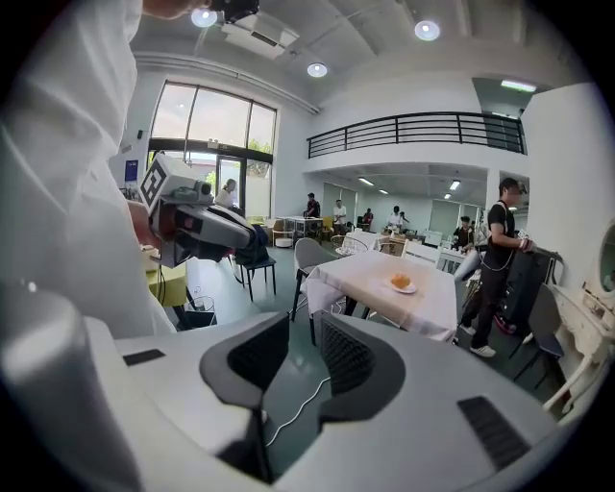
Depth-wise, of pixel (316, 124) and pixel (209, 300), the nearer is pixel (209, 300).
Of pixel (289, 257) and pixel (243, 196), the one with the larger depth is pixel (243, 196).
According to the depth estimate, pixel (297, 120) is 14 ft from the camera.
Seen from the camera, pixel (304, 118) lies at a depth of 14 ft.
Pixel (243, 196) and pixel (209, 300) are 11 ft apart.
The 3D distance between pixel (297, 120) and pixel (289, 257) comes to 15 ft.
